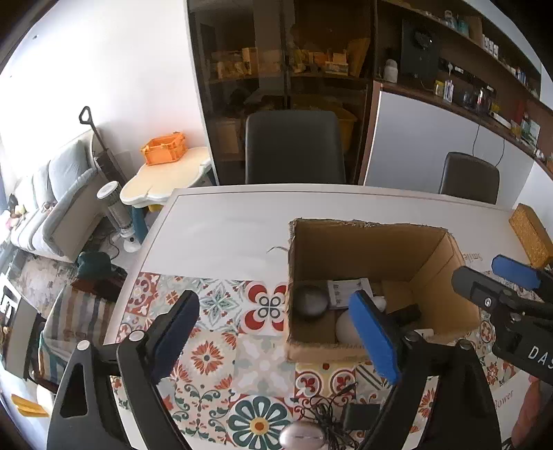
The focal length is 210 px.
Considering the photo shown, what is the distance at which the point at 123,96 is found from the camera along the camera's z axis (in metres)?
1.040

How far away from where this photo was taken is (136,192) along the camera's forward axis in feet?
3.487

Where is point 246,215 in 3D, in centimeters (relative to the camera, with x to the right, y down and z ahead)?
(-6.5, -4.7, 49.2)

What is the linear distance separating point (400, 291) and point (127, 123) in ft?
6.288

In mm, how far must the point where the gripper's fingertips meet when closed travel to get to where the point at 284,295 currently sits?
231

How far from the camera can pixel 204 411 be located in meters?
0.219

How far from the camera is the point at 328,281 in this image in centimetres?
32.4

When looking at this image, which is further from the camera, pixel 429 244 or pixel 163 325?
pixel 429 244

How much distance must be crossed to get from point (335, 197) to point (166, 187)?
0.941 m

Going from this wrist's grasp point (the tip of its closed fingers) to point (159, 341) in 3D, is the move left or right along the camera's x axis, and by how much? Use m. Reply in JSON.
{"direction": "left", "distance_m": 0.045}

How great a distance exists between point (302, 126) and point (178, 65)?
101.5cm

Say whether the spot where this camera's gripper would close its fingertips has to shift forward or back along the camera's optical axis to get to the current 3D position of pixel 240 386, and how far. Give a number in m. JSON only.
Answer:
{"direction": "forward", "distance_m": 0.119}

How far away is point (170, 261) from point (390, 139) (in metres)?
1.008

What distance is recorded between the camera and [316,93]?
87.4 cm

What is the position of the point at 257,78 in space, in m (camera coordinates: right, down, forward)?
(-0.081, -0.745, 0.810)

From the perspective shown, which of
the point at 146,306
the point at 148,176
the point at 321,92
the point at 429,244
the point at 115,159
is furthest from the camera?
the point at 115,159

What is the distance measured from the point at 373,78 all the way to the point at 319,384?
1.112 metres

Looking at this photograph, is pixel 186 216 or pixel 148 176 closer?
pixel 186 216

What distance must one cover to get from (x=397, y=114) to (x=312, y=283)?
0.881 metres

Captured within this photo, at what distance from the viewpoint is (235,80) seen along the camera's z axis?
32.06 inches

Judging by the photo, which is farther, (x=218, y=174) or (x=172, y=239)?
(x=218, y=174)

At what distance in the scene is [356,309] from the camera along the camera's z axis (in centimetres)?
10.3

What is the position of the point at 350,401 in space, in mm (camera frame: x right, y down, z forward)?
(110, 238, 222)

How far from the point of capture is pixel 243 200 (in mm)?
530

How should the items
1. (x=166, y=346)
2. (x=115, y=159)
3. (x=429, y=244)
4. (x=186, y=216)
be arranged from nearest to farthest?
1. (x=166, y=346)
2. (x=429, y=244)
3. (x=186, y=216)
4. (x=115, y=159)

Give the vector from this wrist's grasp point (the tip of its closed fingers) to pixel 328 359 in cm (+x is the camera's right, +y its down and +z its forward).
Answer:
(6.6, 11.6, 9.2)

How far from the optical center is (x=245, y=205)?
51.5 centimetres
